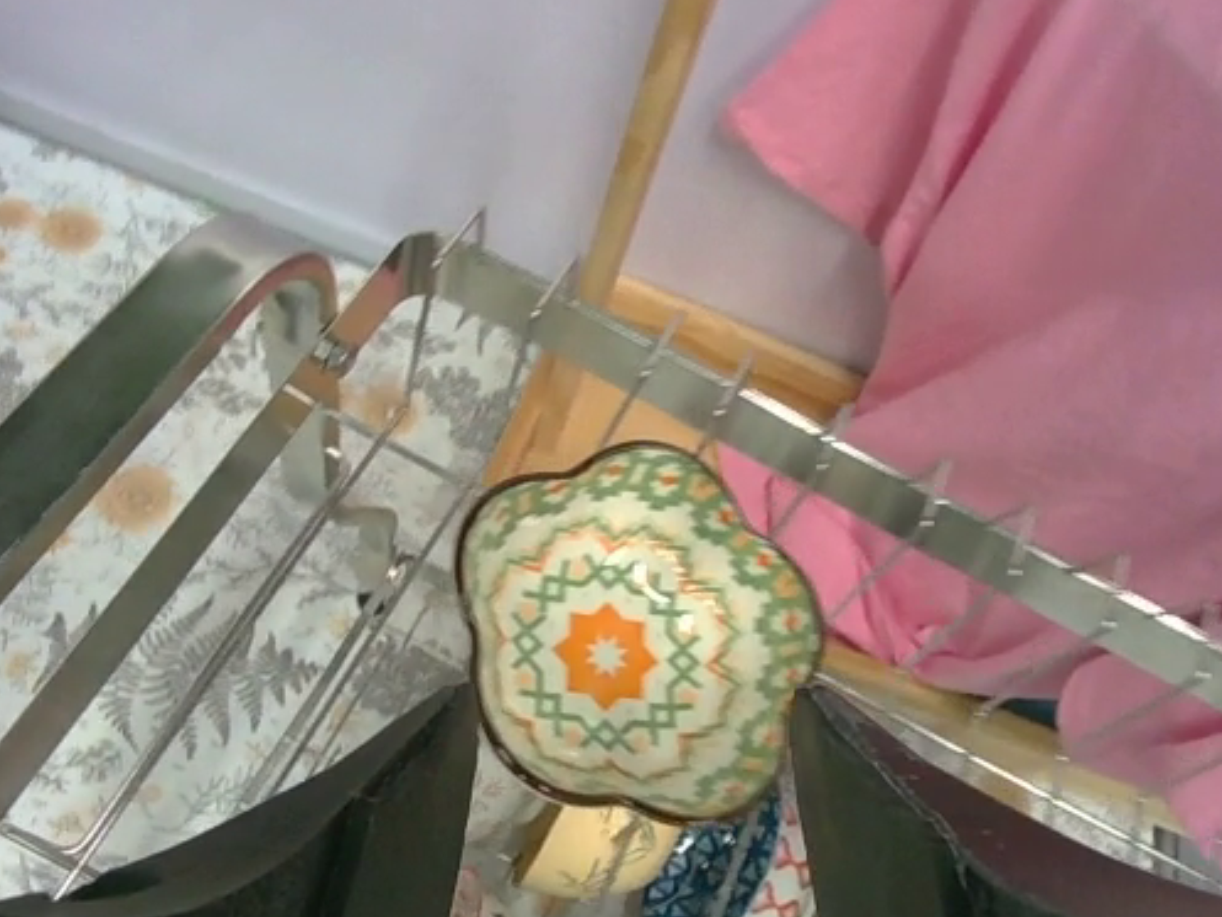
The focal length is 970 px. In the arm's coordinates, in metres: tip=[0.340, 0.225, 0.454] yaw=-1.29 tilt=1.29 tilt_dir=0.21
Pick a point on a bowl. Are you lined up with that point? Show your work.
Bowl: pixel (583, 851)
Where the gripper would land if it went straight down: (545, 749)
Gap right in the picture ≈ 0.061 m
Gap up in the picture ≈ 0.003 m
Picture right, in the arm's axes = (cos(yaw), sin(yaw)) = (cos(-1.29), sin(-1.29)) = (0.277, -0.961)
Picture up, in the arm's axes = (-sin(yaw), cos(yaw)) = (0.961, 0.277)
Move = gap right × picture right + gap up × picture up = 0.061 × (0.277, -0.961) + 0.003 × (0.961, 0.277) = (0.020, -0.058) m
New position = tip + move = (0.340, 0.225) + (0.020, -0.058) = (0.360, 0.167) m
Distance to move = √(0.020² + (-0.058)²) = 0.061 m
Lined up (within 0.02 m)? 0.061 ≥ 0.02, so no
